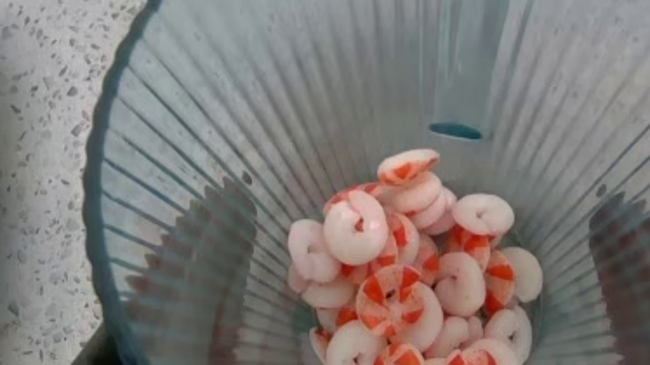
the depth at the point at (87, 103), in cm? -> 19 centimeters
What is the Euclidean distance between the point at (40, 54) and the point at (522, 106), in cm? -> 16 centimeters
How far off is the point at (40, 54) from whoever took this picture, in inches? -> 8 inches
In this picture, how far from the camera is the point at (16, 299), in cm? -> 17 centimeters
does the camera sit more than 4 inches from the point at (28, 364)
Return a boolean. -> true
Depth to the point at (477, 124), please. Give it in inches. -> 5 inches
